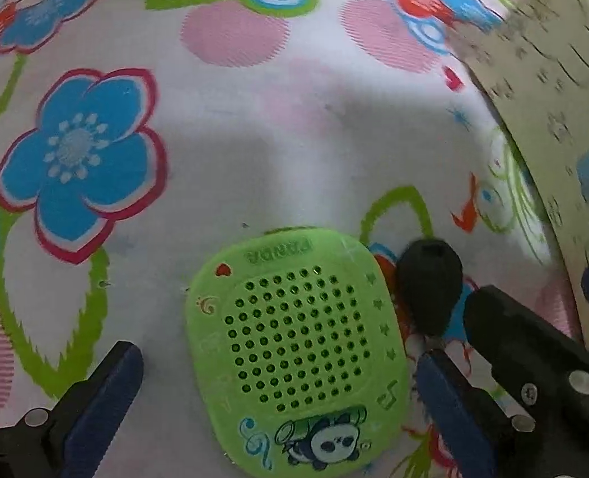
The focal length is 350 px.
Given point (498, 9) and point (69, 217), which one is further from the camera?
point (498, 9)

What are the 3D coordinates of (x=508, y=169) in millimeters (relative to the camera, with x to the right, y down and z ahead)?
(116, -38, 157)

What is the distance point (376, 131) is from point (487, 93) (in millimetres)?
91

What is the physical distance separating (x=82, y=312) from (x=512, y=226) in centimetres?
19.6

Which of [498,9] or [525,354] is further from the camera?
[498,9]

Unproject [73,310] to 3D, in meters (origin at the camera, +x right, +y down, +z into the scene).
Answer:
(-0.083, 0.027, 0.108)

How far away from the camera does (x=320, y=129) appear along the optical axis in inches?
5.60

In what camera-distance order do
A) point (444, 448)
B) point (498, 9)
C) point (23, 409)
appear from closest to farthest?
point (23, 409), point (444, 448), point (498, 9)

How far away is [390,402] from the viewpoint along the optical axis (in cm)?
11.1

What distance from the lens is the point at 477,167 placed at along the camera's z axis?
0.502 ft

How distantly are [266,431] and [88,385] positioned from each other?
2.34 inches

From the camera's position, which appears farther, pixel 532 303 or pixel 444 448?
pixel 532 303

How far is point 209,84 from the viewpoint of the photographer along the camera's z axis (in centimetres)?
13.9

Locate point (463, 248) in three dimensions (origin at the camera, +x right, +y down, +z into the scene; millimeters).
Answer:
(76, 4, 140)

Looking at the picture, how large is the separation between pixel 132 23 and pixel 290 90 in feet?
0.32

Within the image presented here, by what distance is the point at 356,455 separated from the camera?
0.343ft

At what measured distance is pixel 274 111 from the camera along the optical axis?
14.1cm

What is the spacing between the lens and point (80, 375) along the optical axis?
0.10 m

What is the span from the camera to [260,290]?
4.50 inches

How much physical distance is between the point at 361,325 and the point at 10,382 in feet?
0.47

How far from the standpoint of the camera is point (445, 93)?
0.16 meters

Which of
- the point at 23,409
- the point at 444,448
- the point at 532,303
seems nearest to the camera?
the point at 23,409
